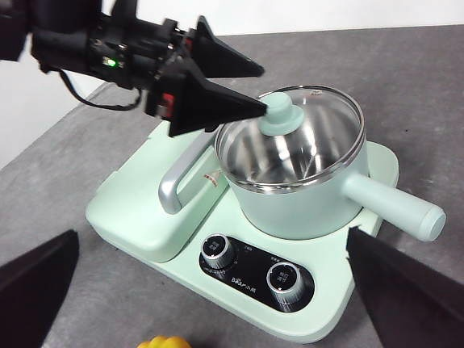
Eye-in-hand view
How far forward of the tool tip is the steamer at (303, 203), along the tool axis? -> Approximately 20cm.
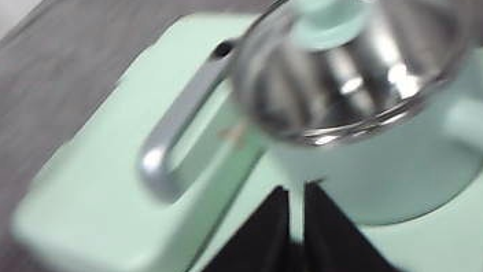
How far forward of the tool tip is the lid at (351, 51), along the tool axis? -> Approximately 26cm.
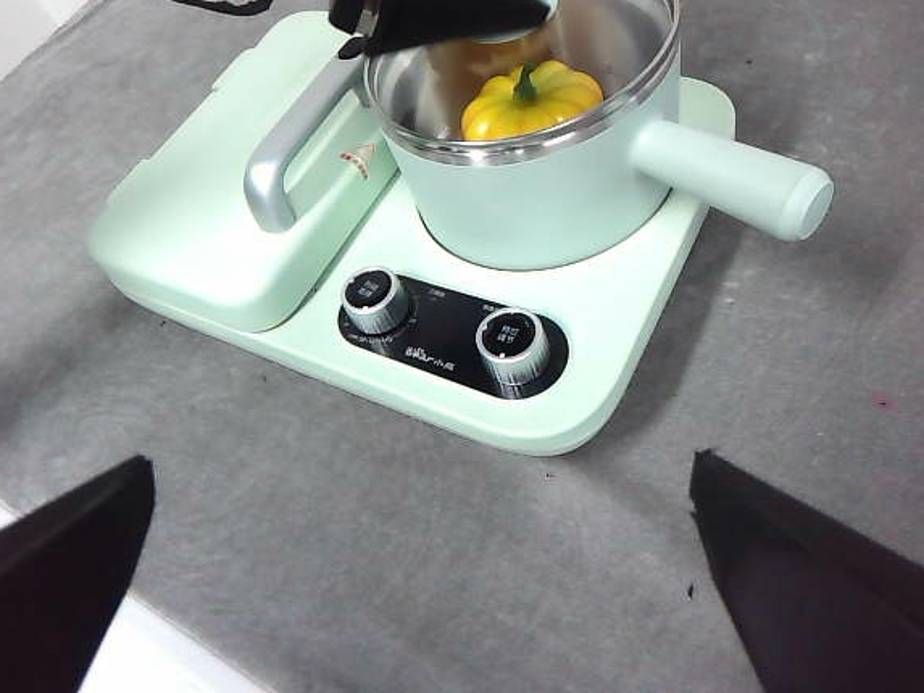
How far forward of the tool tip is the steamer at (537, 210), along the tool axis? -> Approximately 24cm.
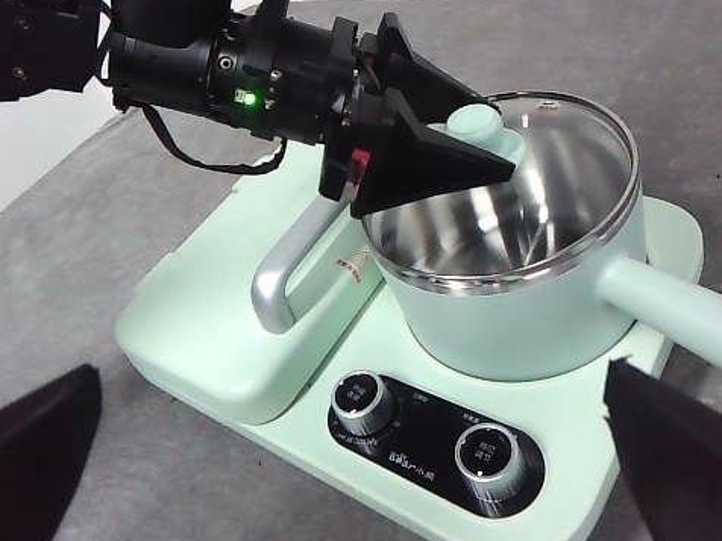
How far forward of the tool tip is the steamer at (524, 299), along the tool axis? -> Approximately 20cm.
